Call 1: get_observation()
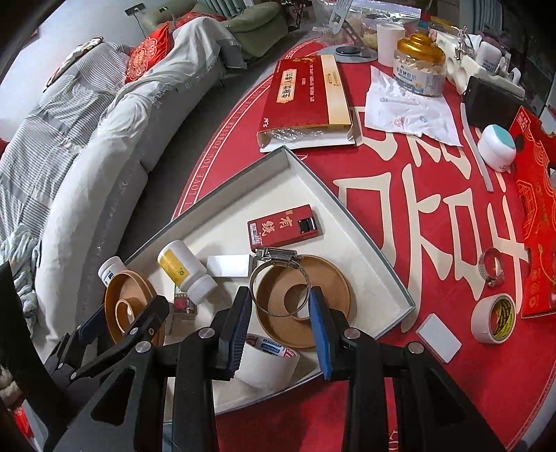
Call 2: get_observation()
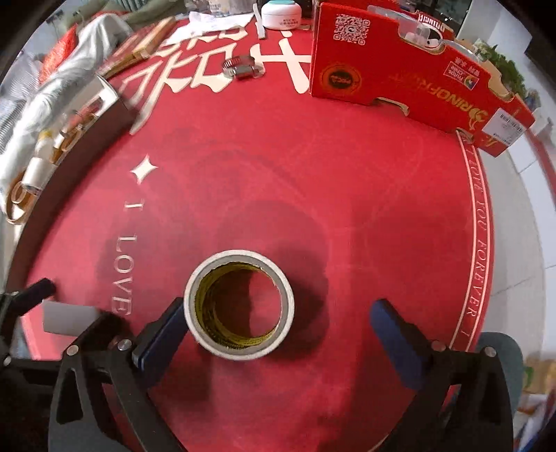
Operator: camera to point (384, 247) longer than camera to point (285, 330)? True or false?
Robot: true
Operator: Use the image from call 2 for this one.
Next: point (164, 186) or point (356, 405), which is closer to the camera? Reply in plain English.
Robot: Weighing point (164, 186) against point (356, 405) for camera distance, the nearer is point (356, 405).
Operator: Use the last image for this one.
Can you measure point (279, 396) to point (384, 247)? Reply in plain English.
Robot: Point (279, 396) and point (384, 247) are 108 millimeters apart.
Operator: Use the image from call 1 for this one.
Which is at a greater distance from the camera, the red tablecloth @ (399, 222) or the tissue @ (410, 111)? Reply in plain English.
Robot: Of the red tablecloth @ (399, 222) and the tissue @ (410, 111), the one sitting further away is the tissue.
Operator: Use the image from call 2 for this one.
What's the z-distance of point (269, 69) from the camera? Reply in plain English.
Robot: Relative to the camera, point (269, 69) sits at a depth of 171 millimeters.
